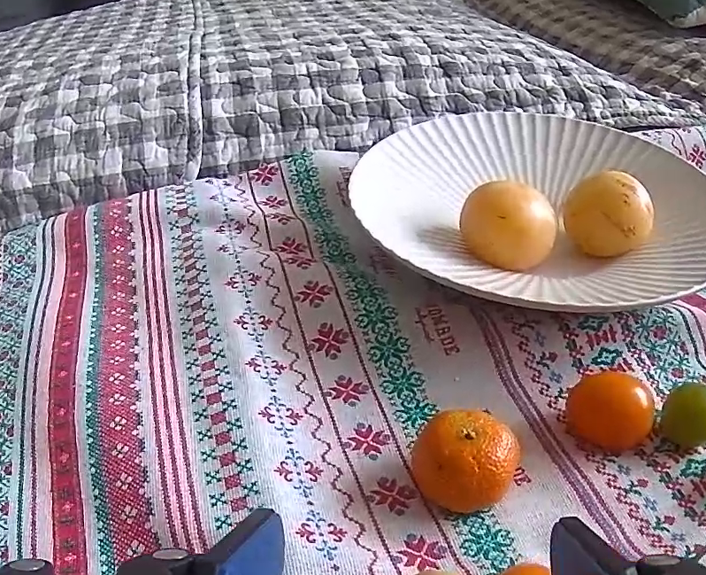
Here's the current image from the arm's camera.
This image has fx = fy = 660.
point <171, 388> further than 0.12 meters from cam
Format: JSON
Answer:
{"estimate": true}
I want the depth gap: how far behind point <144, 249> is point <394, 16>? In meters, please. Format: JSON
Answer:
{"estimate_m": 0.259}
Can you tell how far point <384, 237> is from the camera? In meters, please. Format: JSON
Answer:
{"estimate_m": 0.303}
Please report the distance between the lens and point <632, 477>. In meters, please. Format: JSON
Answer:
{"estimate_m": 0.228}
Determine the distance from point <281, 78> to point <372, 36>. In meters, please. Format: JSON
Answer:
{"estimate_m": 0.104}
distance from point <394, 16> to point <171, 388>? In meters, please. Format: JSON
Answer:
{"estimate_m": 0.486}
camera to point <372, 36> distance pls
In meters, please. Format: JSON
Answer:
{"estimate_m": 0.514}
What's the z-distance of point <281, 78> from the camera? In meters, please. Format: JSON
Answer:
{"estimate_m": 0.454}
